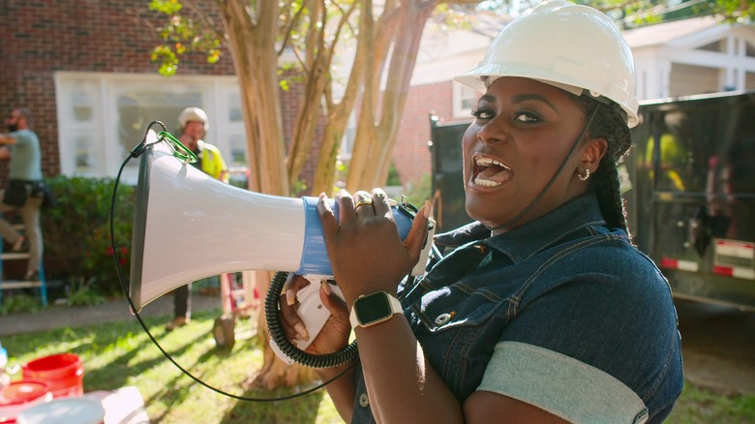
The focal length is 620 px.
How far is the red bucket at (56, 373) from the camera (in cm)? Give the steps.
Edge pixels: (21, 375), (83, 375)
Physical size ≈ 27.4 cm
Apparent size = 83 − 21 = 62 px
Distance = focal length × physical size / apparent size = 620 × 27.4 / 62 = 274.0 cm
